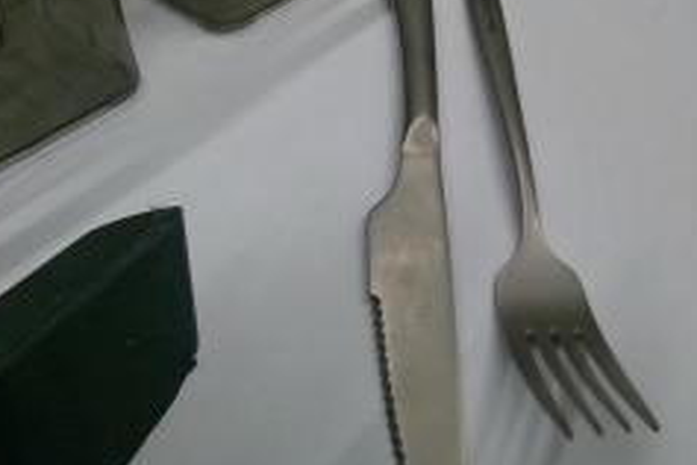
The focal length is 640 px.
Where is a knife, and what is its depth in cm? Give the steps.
Location: (407, 225)
Opposite edges: (368, 250), (444, 244)
Apparent size = sqrt((444 - 368)^2 + (250 - 244)^2) = 76 px
Physical size ≈ 2.0 cm
Depth = focal length * physical size / apparent size = 640 * 2.0 / 76 = 16.8 cm
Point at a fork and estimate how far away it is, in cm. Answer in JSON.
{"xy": [545, 313], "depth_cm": 15.6}
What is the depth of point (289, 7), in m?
0.236
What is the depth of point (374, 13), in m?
0.239
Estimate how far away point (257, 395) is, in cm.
13.7
